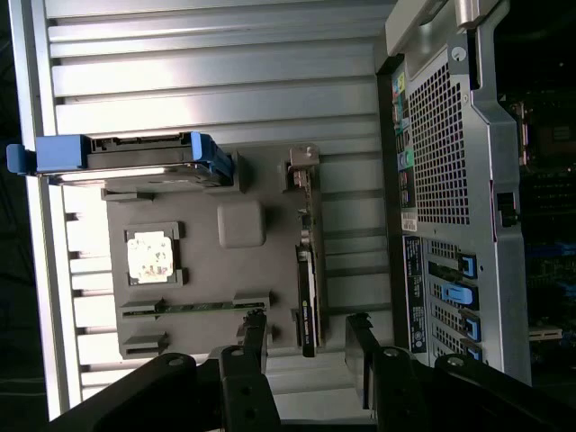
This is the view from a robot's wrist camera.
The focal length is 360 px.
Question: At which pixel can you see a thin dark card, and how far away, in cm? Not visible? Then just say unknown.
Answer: [303, 271], 28.7 cm

